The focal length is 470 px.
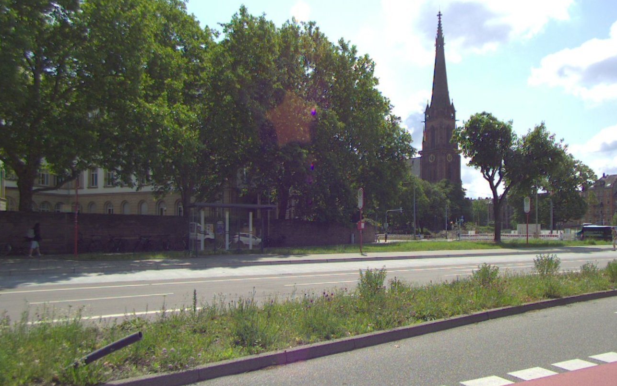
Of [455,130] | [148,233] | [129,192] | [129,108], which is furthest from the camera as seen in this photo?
[129,192]

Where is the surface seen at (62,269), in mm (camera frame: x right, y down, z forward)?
(-9014, 2703, 17215)

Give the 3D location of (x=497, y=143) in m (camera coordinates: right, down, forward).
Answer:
(15.53, -3.89, 39.11)

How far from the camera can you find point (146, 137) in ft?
74.6

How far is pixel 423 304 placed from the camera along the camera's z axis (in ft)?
24.0

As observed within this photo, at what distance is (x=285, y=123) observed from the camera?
3648cm

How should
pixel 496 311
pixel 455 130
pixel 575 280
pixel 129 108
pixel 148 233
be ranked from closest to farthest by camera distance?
1. pixel 496 311
2. pixel 575 280
3. pixel 129 108
4. pixel 148 233
5. pixel 455 130

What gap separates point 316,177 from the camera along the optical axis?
126ft

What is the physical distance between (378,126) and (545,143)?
13.8 metres

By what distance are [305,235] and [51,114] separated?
2690 centimetres

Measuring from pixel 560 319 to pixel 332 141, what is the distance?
106 ft

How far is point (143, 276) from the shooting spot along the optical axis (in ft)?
52.4

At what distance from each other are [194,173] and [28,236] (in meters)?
18.0

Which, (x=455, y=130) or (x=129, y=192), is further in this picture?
(x=129, y=192)

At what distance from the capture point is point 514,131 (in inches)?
1582

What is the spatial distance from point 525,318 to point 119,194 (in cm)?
6094

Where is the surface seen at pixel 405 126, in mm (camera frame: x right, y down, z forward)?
(10803, -7017, 53120)

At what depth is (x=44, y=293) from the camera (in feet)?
37.4

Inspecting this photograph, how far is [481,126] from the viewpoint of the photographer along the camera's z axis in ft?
128

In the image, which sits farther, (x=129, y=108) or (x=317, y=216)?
(x=317, y=216)

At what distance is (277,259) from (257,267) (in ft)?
8.61

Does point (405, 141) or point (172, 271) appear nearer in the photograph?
point (172, 271)

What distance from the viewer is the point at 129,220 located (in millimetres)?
29240
